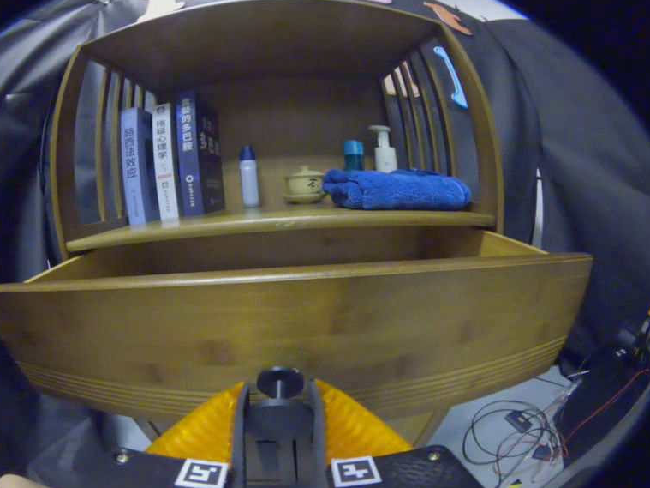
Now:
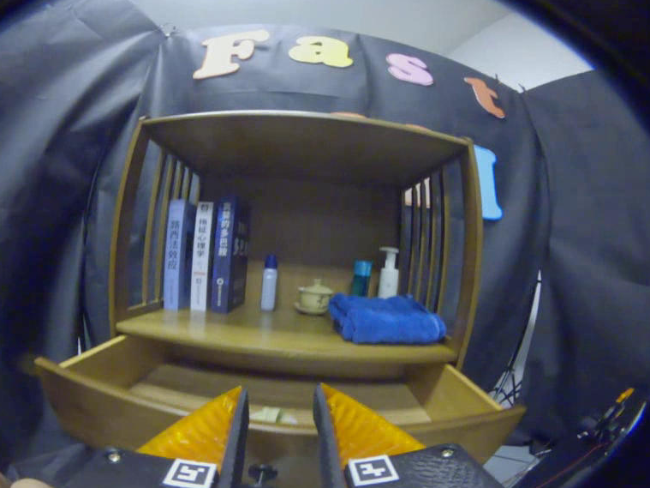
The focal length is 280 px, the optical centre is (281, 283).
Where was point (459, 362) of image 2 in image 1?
[499, 225]
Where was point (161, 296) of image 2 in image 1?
[124, 211]
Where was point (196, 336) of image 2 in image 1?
[170, 229]
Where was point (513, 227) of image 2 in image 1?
[504, 123]
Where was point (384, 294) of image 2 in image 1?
[384, 170]
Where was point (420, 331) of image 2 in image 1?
[442, 190]
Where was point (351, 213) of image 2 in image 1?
[327, 102]
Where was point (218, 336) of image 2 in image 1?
[196, 224]
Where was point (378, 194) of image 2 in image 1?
[355, 83]
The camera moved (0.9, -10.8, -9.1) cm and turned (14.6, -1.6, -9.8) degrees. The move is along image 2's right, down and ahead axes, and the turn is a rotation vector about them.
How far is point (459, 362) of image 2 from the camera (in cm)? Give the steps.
Same point in image 1: (499, 225)
Lens distortion: too large to triangulate
Depth: about 36.4 cm
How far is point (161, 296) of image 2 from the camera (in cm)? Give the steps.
Same point in image 1: (124, 211)
Lens distortion: too large to triangulate
Depth: about 57.1 cm
